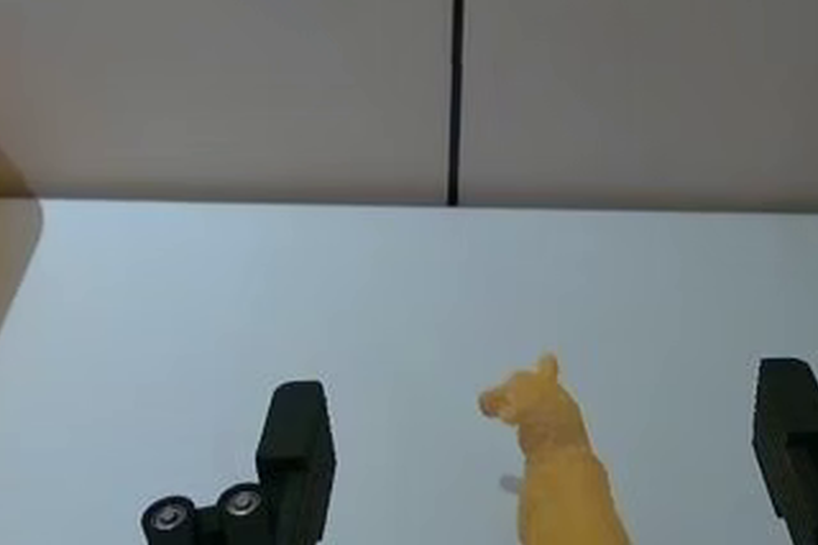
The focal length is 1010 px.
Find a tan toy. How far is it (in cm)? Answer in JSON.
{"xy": [576, 543], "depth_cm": 25.7}
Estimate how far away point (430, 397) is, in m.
0.364
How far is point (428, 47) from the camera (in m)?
0.387
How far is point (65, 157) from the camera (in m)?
0.417
